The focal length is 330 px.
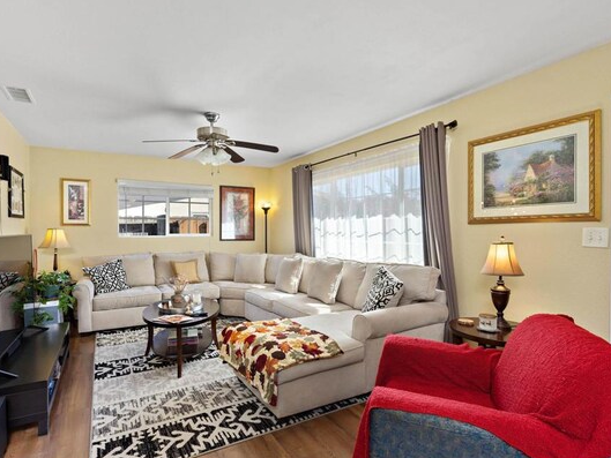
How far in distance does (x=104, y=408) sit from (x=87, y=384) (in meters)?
0.52

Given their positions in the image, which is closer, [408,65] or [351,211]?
[408,65]

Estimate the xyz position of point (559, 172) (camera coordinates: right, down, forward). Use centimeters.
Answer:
(185, -41, 257)

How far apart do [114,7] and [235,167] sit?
4.23 metres

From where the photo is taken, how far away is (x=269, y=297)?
4060 mm

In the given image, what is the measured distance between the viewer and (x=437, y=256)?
326 cm

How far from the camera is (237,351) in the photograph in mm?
2437

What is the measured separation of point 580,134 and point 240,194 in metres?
4.75

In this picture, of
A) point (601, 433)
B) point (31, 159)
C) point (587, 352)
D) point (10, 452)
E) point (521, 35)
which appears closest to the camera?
point (601, 433)

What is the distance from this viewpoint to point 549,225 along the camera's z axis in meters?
2.62

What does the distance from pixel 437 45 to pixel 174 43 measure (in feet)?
5.61

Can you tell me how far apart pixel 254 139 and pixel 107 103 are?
1.76 metres

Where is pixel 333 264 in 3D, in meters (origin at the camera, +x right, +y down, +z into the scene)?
(0.31, 0.42, 3.87)

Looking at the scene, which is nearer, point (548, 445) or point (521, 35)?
point (548, 445)

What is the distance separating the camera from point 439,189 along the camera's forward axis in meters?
3.28

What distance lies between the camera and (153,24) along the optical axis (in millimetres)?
1904

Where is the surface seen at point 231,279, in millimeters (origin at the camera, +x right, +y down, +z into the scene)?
(-1230, 840, 5356)

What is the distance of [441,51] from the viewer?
2356 mm

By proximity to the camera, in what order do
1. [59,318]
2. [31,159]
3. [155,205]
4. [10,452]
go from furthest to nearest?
[155,205], [31,159], [59,318], [10,452]

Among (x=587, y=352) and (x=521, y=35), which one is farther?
(x=521, y=35)

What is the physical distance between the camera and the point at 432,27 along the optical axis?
2067mm

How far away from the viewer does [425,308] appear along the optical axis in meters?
2.86

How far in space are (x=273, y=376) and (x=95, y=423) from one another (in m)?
1.21
